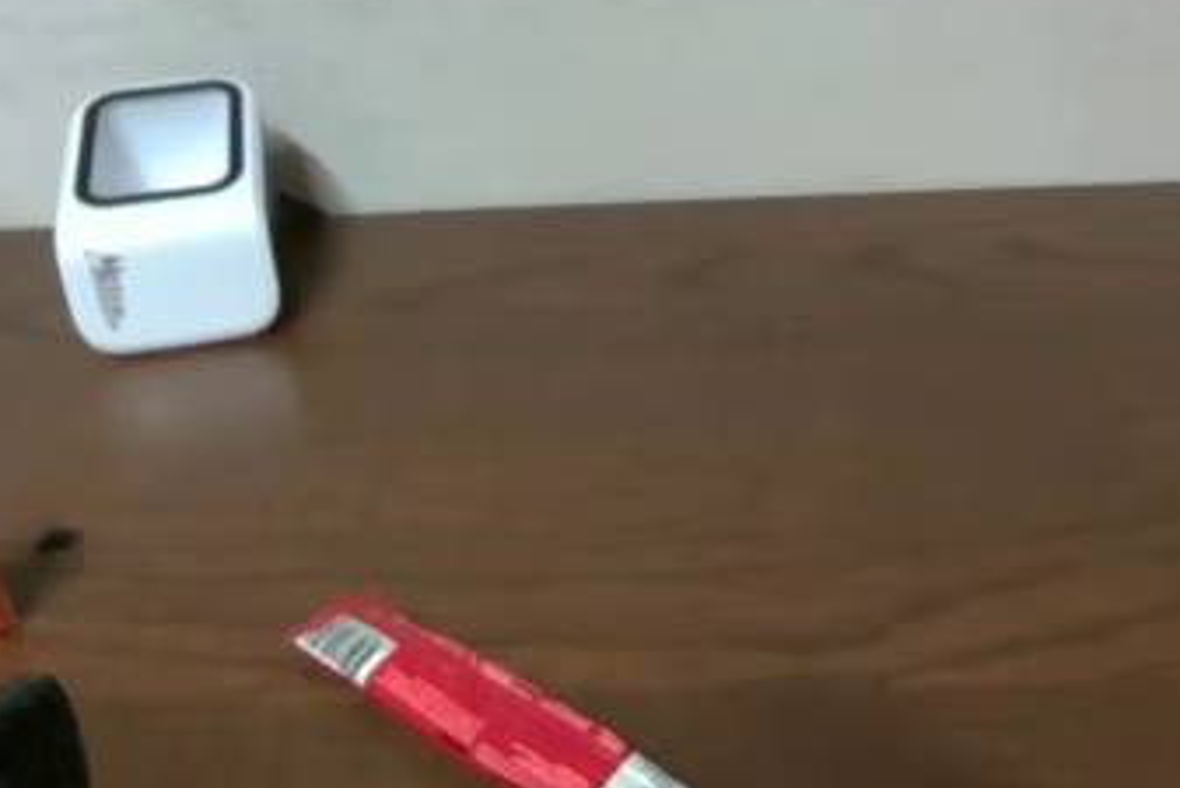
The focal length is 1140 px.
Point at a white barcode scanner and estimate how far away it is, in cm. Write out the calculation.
Position in the image: (166, 264)
Endpoints: (56, 230), (272, 203)
Size in the image = √((272 − 56)² + (230 − 203)²) = 218 px
True size ≈ 8.7 cm
Depth = focal length × true size ÷ size in the image = 1140 × 8.7 ÷ 218 = 45.5 cm
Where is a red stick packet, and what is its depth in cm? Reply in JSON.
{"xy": [453, 695], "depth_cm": 29.8}
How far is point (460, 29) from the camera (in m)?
0.559
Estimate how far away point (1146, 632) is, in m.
0.321
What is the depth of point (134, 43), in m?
0.569
